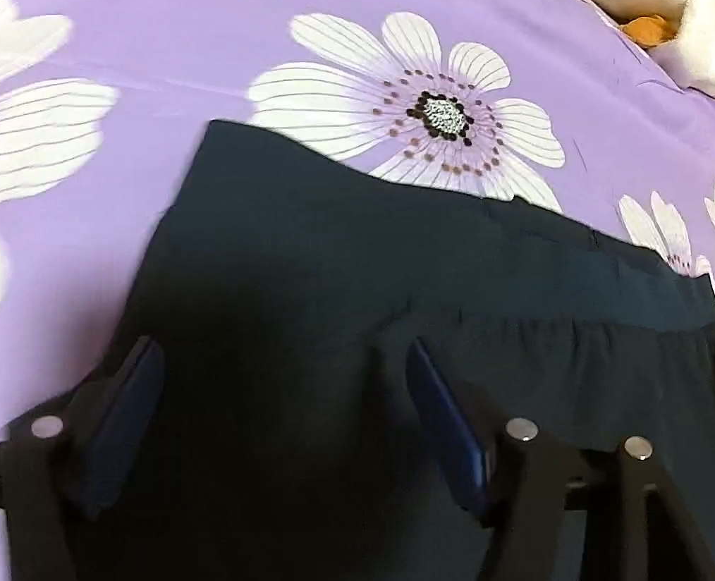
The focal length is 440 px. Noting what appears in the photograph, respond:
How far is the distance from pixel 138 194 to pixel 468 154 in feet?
0.644

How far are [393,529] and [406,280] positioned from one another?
0.096m

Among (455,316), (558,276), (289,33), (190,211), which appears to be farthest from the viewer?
(289,33)

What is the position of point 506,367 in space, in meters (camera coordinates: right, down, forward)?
(0.066, 0.034, 0.182)

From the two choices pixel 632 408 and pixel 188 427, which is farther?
pixel 632 408

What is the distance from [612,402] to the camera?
0.191m

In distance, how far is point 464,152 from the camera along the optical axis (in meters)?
0.261

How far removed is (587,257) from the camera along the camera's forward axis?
0.736 ft

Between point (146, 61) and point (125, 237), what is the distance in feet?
0.364

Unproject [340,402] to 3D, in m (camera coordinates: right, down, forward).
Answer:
(-0.005, 0.039, 0.147)

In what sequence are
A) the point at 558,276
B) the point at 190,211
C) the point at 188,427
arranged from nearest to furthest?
the point at 188,427 → the point at 190,211 → the point at 558,276

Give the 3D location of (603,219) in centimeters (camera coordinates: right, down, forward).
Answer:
(19.9, -4.8, 30.5)

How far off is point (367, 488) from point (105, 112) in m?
0.199

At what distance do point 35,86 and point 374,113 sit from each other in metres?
0.192

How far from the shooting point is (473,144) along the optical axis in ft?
0.880

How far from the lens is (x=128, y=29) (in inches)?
7.65

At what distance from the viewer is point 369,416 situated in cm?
14.9

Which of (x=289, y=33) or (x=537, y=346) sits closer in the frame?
(x=537, y=346)

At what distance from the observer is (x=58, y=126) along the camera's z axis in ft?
0.513

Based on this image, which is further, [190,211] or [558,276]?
[558,276]

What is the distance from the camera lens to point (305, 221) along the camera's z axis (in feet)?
0.535

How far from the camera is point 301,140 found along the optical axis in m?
0.212
